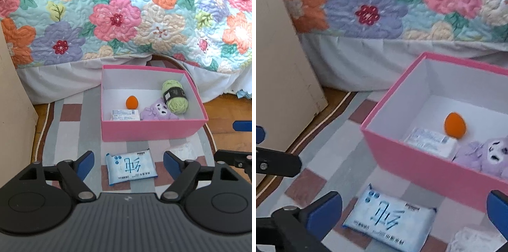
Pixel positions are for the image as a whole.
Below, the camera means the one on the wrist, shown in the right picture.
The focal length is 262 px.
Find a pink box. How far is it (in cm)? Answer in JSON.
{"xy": [433, 169], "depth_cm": 35.1}
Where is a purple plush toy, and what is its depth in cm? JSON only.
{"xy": [492, 153], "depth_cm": 38.8}
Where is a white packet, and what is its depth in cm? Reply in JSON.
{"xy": [431, 140], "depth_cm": 44.1}
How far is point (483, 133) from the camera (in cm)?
46.4
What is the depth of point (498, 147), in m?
0.395
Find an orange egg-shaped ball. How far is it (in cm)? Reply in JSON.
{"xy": [454, 124], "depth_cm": 44.0}
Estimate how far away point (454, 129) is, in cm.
44.3
